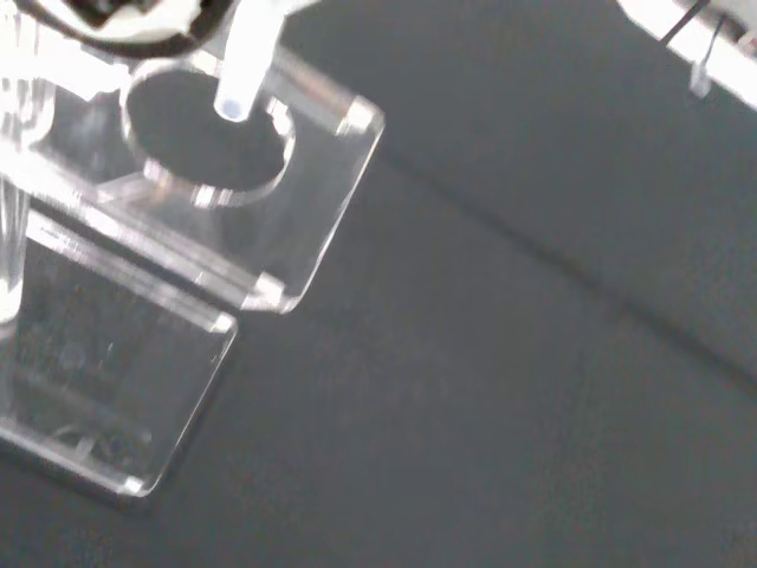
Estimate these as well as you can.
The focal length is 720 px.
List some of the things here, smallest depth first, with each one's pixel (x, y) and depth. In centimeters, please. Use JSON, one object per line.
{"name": "clear plastic tube", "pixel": [26, 101], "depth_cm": 18.4}
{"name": "clear acrylic rack", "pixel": [108, 366], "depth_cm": 34.7}

